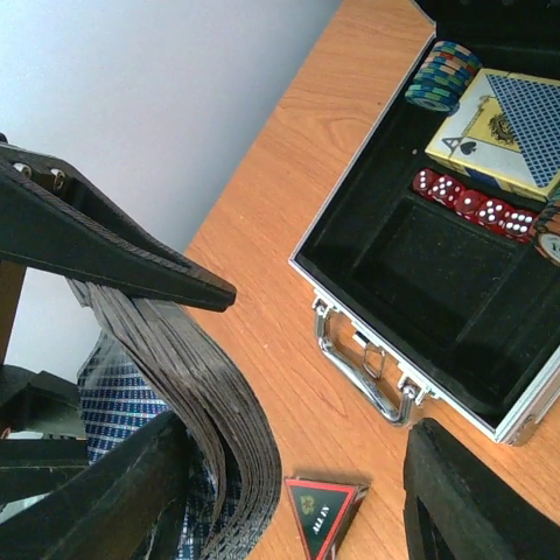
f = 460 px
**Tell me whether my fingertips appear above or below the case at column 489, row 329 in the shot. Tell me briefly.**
The fingertips appear below the case at column 489, row 329 in the shot.

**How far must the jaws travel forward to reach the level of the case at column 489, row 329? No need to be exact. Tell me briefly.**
Close to 144 mm.

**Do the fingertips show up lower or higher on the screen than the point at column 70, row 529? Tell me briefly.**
The fingertips are higher in the image.

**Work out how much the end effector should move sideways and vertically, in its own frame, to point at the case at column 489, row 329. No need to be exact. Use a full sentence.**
It's 105 mm right and 70 mm down in the gripper's frame.

